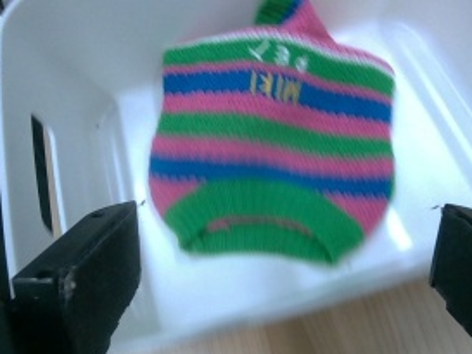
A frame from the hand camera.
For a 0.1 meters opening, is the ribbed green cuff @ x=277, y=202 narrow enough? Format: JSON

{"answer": true}

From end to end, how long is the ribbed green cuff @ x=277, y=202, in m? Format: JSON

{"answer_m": 0.118}

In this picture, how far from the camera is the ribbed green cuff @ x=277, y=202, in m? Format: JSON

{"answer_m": 0.236}

